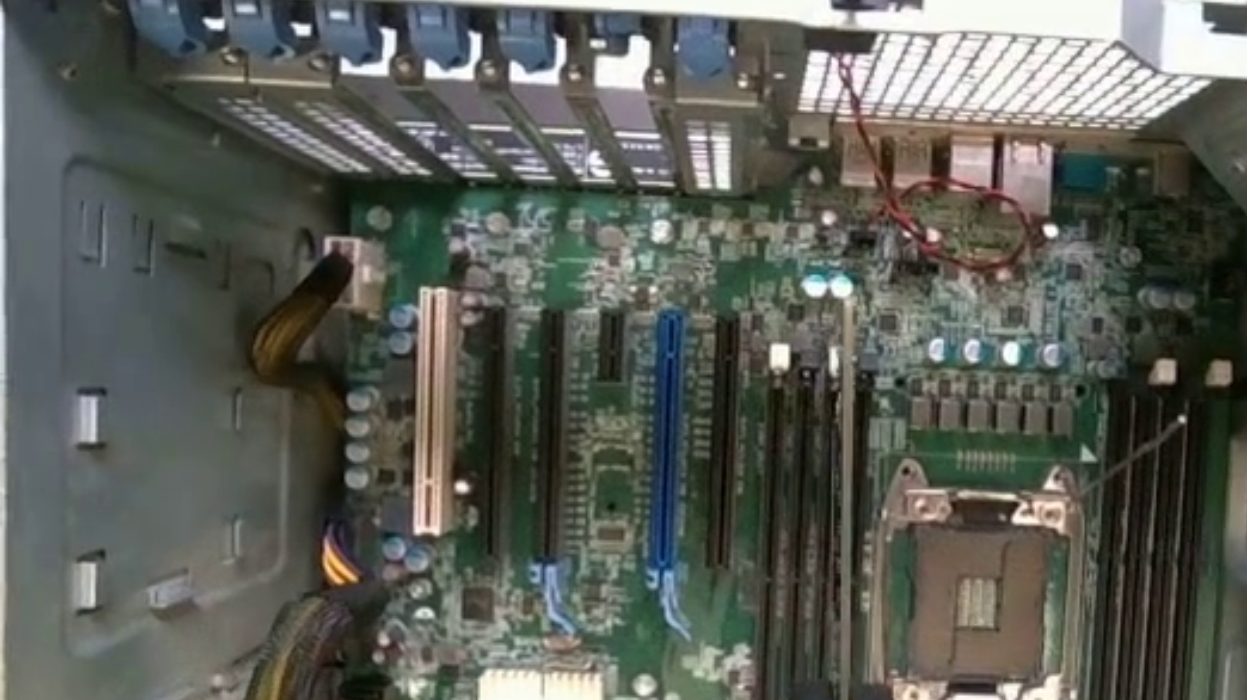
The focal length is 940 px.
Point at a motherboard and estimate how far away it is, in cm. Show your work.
Location: (693, 455)
Opposite edges: (344, 486), (1116, 479)
Apparent span = √((1116 − 344)² + (486 − 479)²) = 772 px
True span ≈ 28.0 cm
Depth = focal length × true span ÷ apparent span = 940 × 28.0 ÷ 772 = 34.1 cm
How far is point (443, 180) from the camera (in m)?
0.332
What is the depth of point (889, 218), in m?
0.337
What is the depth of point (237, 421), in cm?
28.1
